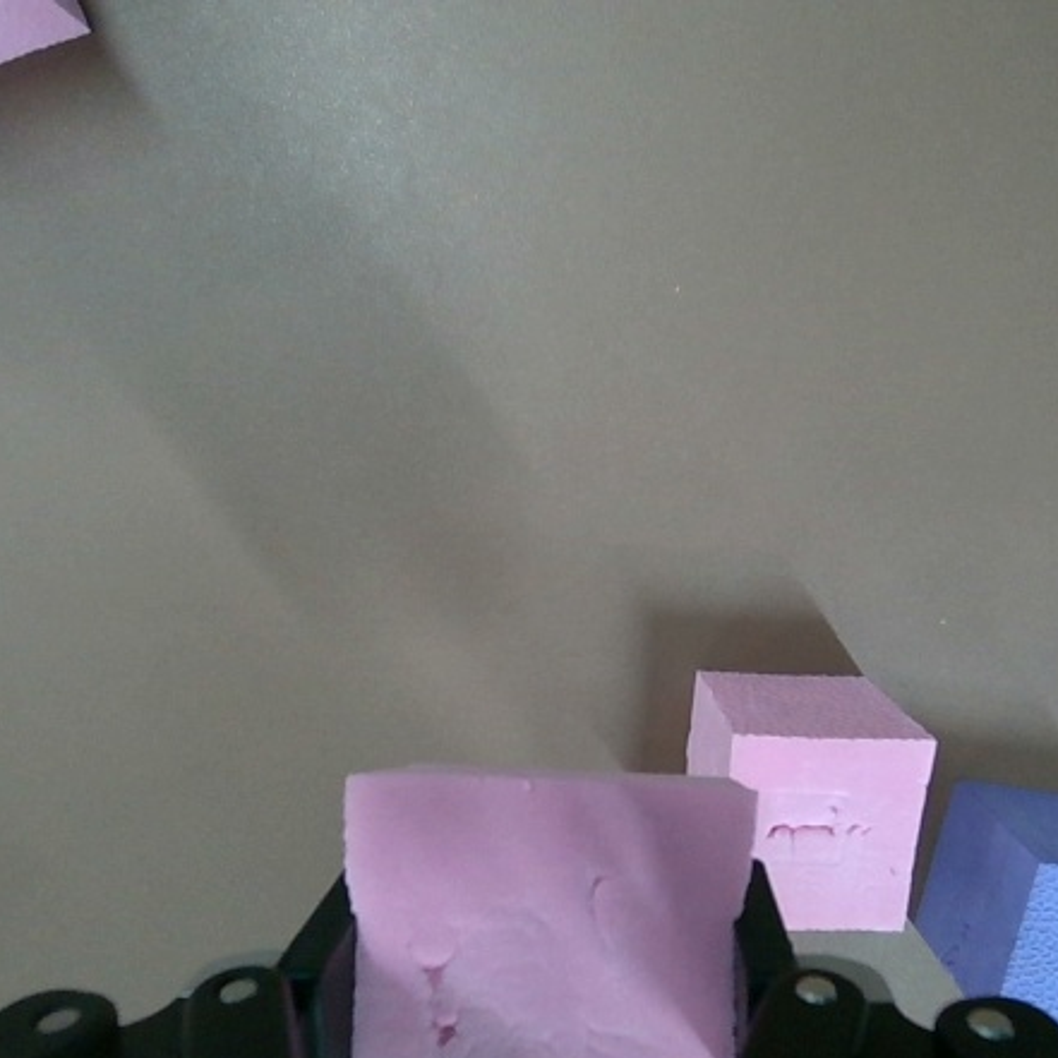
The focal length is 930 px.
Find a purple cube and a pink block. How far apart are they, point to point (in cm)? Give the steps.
Purple cube: pixel (1054, 910), depth ≈ 28.3 cm
Pink block: pixel (831, 754), depth ≈ 26.6 cm
Offset in the image plane ≈ 8.9 cm
Depth offset = 28.3 - 26.6 = 1.7 cm
Distance = √(offset in the image plane² + depth offset²) = √(8.9² + 1.7²) = 9.1 cm
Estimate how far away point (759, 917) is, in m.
0.136
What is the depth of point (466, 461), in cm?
29.9
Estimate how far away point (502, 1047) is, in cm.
13.1
